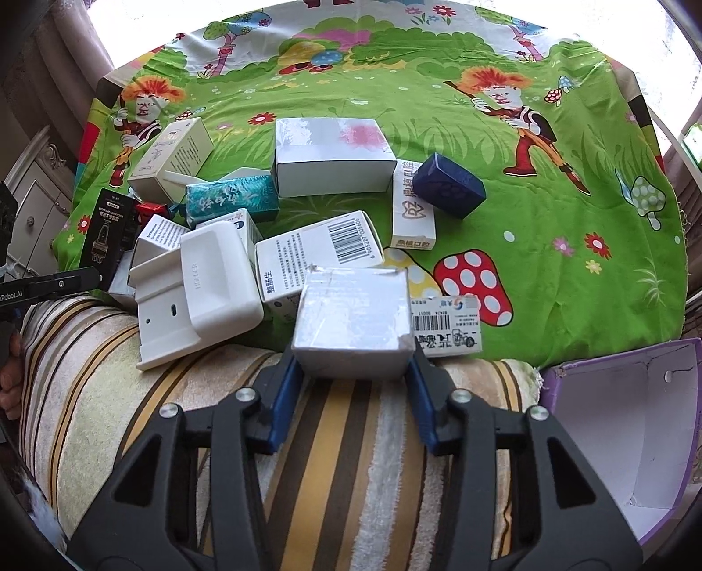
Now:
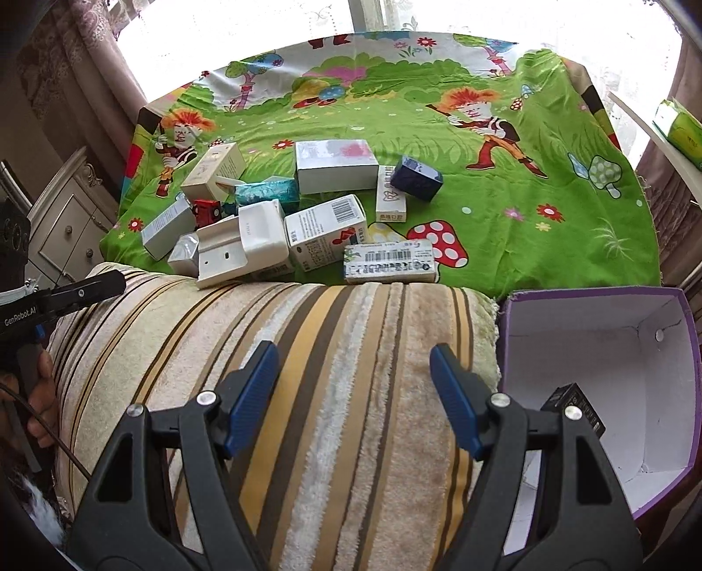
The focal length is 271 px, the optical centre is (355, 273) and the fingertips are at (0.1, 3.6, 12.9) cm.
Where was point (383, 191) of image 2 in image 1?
[401, 202]
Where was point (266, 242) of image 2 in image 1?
[225, 307]
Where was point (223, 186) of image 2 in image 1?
[176, 183]
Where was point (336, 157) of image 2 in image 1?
[334, 144]
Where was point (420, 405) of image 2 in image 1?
out of view
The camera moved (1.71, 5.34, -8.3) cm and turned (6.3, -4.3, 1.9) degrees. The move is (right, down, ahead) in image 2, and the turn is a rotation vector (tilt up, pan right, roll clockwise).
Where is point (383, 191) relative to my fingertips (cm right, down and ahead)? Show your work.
Same point in image 1: (401, 202)
Lens distortion: small
Without the rotation = (401, 202) rotated by (-6.3, 4.3, -1.9) degrees = (419, 230)
Disparity in y = 230 - 191 = 39 px
Pixels from centre = 230 - 273 = -43 px
Depth = (focal length × move down - pixels from centre × move ahead) / disparity = (271 × 5.34 - (-43) × (-8.3)) / 39 = (1447.14 - 356.9) / 39 = 1090.24 / 39 = 28.0 cm
Right of the camera ≈ 3.0 cm
Down from the camera ≈ -8.7 cm
Offset = (right, down, depth) - fingertips = (3.0, -8.7, 28.0) - (0.1, 3.6, 12.9) = (2.9, -12.3, 15.1) cm
If I closed now, would that point be between the fingertips? no
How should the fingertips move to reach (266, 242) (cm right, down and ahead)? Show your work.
Same point in image 1: (225, 307)
Lens distortion: small
Without the rotation = (225, 307) rotated by (-6.3, 4.3, -1.9) degrees = (248, 340)
Disparity in y = 340 - 242 = 98 px
Pixels from centre = 340 - 273 = 67 px
Depth = (focal length × move down - pixels from centre × move ahead) / disparity = (271 × 5.34 - 67 × (-8.3)) / 98 = (1447.14 - (-556.1)) / 98 = 2003.24 / 98 = 20.4 cm
Right of the camera ≈ -7.0 cm
Down from the camera ≈ -2.4 cm
Offset = (right, down, depth) - fingertips = (-7.0, -2.4, 20.4) - (0.1, 3.6, 12.9) = (-7.1, -6.0, 7.5) cm
If I closed now, would that point be between the fingertips? no
